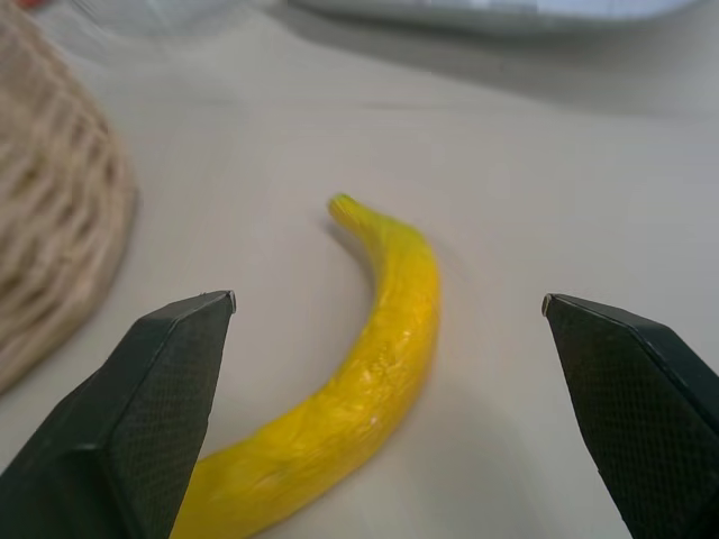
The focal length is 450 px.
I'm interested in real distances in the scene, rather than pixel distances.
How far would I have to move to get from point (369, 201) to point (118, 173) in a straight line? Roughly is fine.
About 11 cm.
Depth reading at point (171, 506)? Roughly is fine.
About 7 cm.
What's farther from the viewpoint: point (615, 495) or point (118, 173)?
Point (118, 173).
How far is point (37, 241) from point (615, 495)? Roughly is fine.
About 18 cm.
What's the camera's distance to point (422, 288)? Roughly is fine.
About 14 cm.
